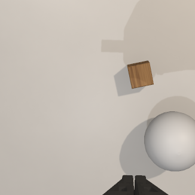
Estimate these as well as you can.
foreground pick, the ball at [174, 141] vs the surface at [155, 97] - The ball at [174, 141].
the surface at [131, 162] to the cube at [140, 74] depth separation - 5 cm.
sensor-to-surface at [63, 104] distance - 35 cm.
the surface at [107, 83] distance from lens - 33 cm.
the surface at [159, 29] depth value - 31 cm.
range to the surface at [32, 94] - 35 cm.
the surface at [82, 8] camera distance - 32 cm.
